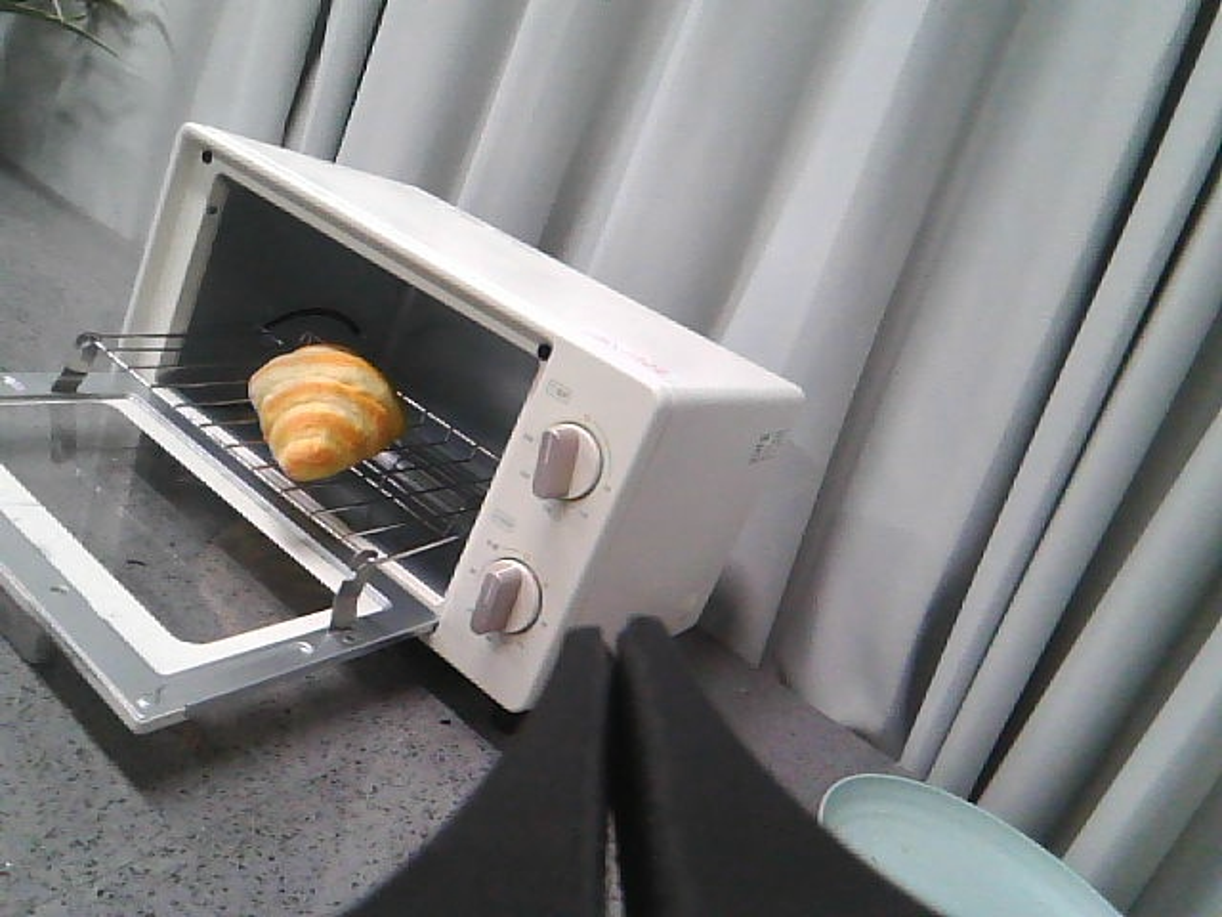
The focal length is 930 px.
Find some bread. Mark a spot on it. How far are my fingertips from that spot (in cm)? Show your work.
Where the fingertips would meet: pixel (624, 692), depth ≈ 11.7 cm
Bread: pixel (329, 411), depth ≈ 48.6 cm
Ahead = object depth - fingertip depth = 48.6 - 11.7 = 36.9 cm
Right of the fingertips ≈ -15.1 cm
Down from the fingertips ≈ -4.6 cm
Total distance = √(ahead² + right² + down²) = √(36.9² + (-15.1)² + (-4.6)²) = 40.1 cm
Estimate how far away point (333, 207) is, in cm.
50.9
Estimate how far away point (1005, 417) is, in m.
0.61
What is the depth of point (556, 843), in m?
0.07
